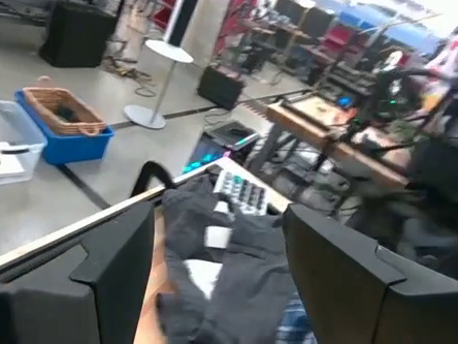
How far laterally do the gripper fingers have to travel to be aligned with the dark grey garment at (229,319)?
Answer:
Approximately 4.2 cm to the right.
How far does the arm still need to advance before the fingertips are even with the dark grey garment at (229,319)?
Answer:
Approx. 27.1 cm.
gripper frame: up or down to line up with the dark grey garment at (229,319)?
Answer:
Shift down.
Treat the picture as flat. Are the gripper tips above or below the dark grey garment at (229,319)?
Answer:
In the picture, the gripper tips are above the dark grey garment at (229,319).
